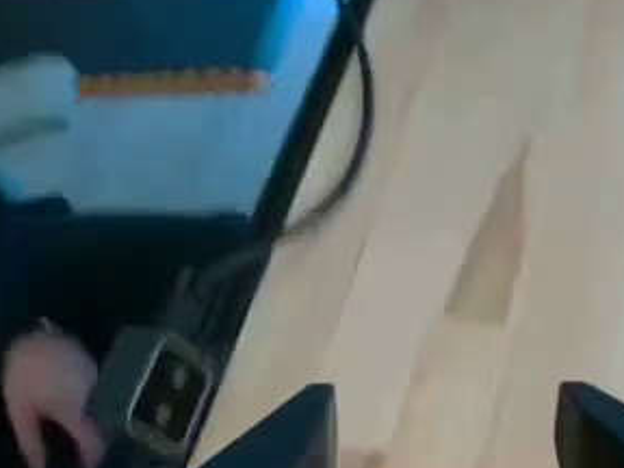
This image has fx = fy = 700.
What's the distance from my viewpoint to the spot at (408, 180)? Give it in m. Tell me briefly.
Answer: In camera coordinates, the spot at (408, 180) has a depth of 0.381 meters.
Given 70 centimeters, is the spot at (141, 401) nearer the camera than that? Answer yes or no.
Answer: Yes
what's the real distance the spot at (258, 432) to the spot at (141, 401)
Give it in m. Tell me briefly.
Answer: The distance of the spot at (258, 432) from the spot at (141, 401) is about 0.242 meters.
